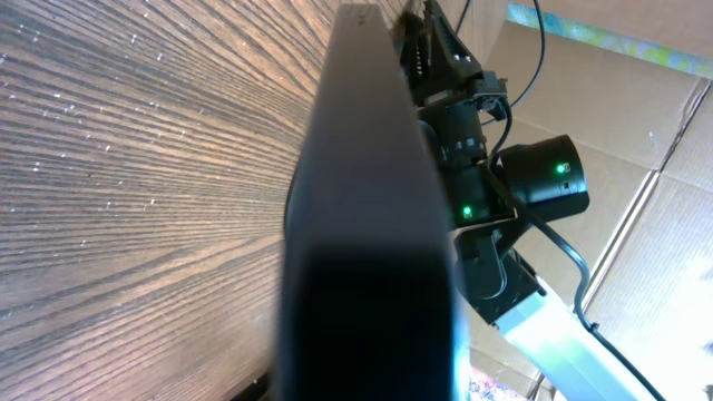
Compare the depth of the spot at [97, 364] and the spot at [555, 59]. Which is farther?
spot at [555, 59]

How far would I have to move to get from the spot at [574, 270] to the spot at [555, 59] in a straight line, in m? Number only.
0.496

How far into the scene is the spot at [105, 16], counting from the camera, in m? Number only.
0.125

Find the depth of the spot at [74, 292]. I need it in m. Number only.
0.162

